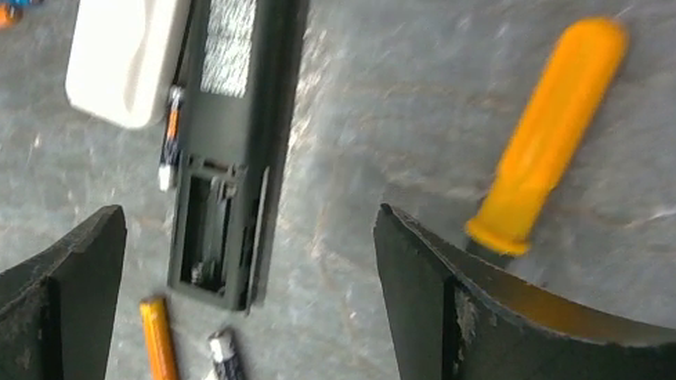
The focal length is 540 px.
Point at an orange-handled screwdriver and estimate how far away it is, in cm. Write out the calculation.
Location: (543, 138)
Edge pixels: (490, 251), (606, 19)
Span in pixels = √((606 - 490)² + (251 - 19)²) = 259 px
Physical span ≈ 7.5 cm
Depth = focal length · physical span / span in pixels = 540 · 7.5 / 259 = 15.6 cm
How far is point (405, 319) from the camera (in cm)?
12.2
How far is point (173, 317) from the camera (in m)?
0.242
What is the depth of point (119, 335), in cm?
25.7
